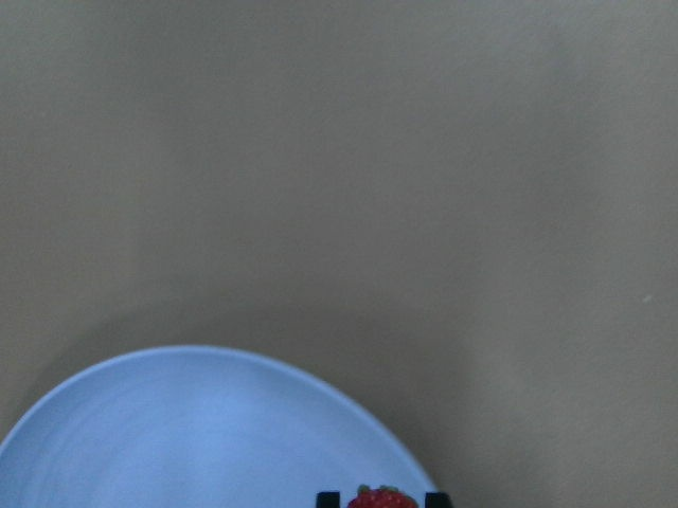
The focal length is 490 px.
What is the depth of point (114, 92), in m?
0.238
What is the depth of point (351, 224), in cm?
22.3
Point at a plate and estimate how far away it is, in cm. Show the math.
Position in the image: (202, 422)
Opposite edges: (14, 427), (384, 427)
Apparent size = 384 - 14 = 370 px
Physical size: about 16.8 cm
Distance from the camera = focal length * physical size / apparent size = 490 * 16.8 / 370 = 22.2 cm
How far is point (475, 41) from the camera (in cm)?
21.4
